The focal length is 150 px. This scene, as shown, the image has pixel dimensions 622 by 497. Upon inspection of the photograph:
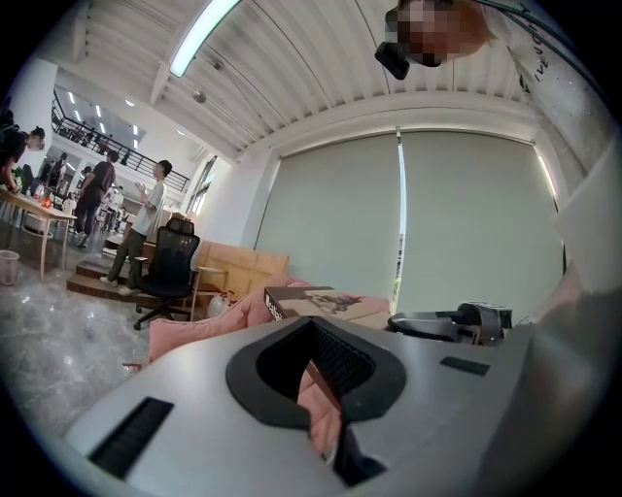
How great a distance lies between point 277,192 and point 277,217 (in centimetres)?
40.5

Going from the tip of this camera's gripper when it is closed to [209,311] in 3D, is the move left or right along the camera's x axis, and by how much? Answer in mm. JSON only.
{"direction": "left", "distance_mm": 984}

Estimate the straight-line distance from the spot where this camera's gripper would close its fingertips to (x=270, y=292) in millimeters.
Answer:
163

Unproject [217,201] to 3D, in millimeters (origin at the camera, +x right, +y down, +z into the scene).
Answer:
(-1750, -858, 2454)

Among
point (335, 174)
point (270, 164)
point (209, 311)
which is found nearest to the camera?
point (209, 311)

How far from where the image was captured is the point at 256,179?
193.0 cm

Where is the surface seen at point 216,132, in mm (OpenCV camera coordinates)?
(-1658, -2036, 1949)

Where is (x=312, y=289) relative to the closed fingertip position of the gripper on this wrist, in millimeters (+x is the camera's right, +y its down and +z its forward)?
(-2, 38, 190)

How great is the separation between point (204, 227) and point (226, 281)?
5.130 ft

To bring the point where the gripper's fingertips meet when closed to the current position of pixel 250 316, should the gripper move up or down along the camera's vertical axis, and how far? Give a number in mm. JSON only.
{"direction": "down", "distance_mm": 270}

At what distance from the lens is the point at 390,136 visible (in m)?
1.26

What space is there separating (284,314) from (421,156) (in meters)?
1.68

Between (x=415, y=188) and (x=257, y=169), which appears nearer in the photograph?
(x=415, y=188)

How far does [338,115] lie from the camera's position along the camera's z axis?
1.39 m

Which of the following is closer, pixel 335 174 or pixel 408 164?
pixel 408 164

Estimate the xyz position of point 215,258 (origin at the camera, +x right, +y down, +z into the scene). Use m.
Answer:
(-1.330, 0.174, 1.862)

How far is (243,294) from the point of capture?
1.40 meters

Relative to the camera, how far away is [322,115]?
1495 mm

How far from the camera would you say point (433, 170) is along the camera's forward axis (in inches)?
38.23

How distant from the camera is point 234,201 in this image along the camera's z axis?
2.07 m

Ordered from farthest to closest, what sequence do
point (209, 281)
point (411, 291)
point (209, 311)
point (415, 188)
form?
point (209, 281) > point (209, 311) > point (415, 188) > point (411, 291)

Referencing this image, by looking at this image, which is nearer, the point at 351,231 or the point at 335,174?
the point at 351,231

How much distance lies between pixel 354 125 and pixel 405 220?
1.25 m

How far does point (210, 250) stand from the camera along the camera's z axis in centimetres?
199.7

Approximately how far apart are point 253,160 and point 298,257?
1897mm

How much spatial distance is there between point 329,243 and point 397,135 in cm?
140.6

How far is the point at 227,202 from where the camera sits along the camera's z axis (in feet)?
7.18
